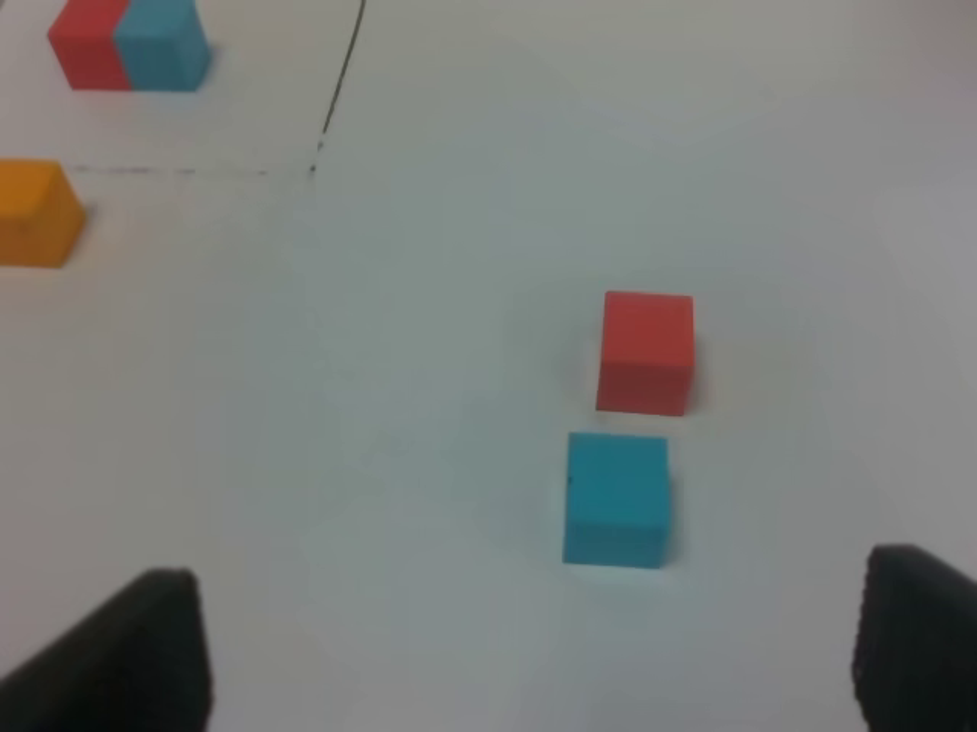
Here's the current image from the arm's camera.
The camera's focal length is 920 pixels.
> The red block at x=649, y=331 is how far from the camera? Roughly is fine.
around 15 inches
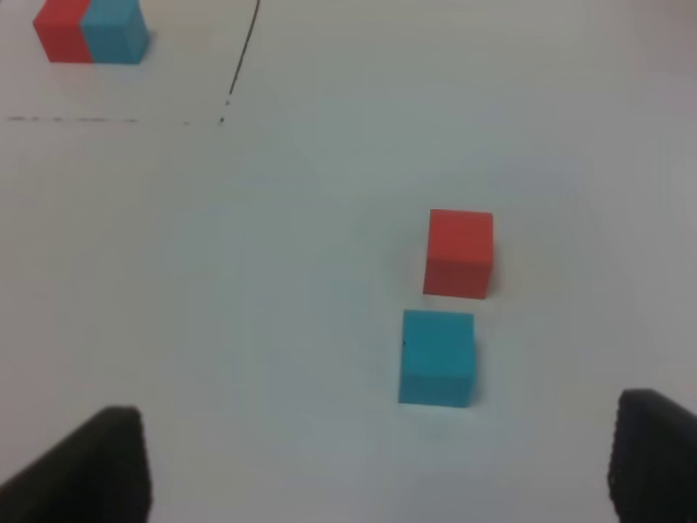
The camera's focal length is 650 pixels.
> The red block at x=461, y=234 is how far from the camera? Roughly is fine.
around 15 inches
